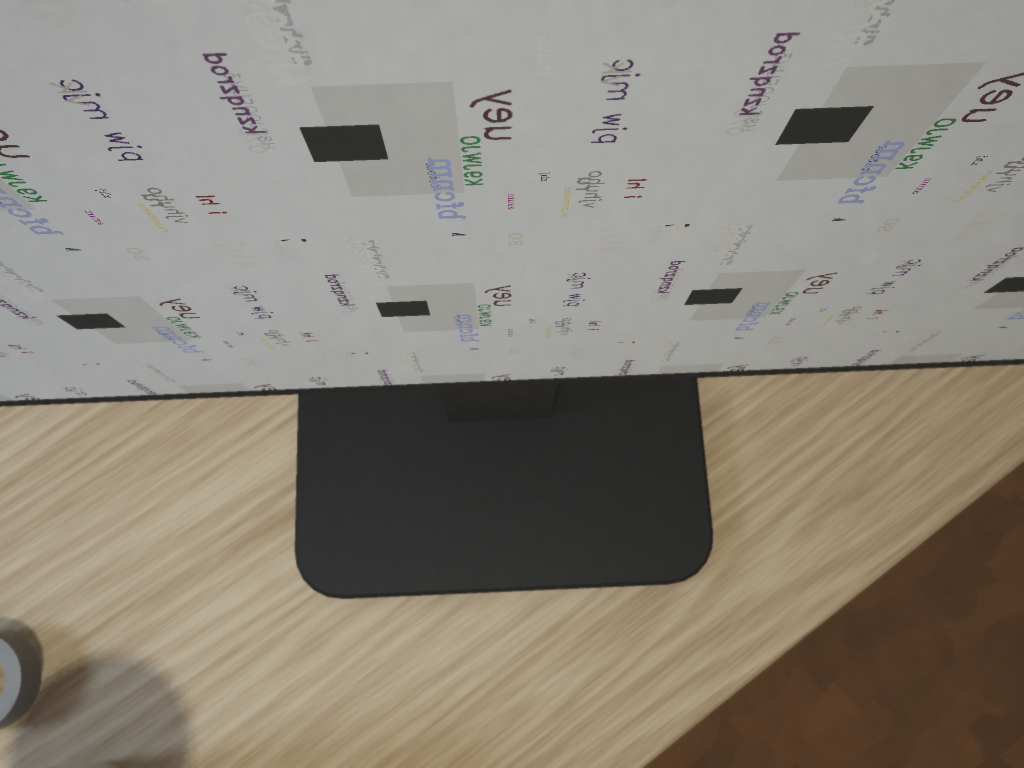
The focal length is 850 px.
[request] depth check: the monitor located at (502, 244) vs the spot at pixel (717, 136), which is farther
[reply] the monitor located at (502, 244)
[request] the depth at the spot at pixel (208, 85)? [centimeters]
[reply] around 14.7 cm
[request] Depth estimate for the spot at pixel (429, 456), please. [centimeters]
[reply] around 45.4 cm
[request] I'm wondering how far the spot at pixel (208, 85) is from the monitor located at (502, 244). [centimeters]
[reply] around 8.7 cm
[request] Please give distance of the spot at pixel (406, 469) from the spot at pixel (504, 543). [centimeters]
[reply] around 6.5 cm
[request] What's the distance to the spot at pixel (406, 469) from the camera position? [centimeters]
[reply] around 45.2 cm
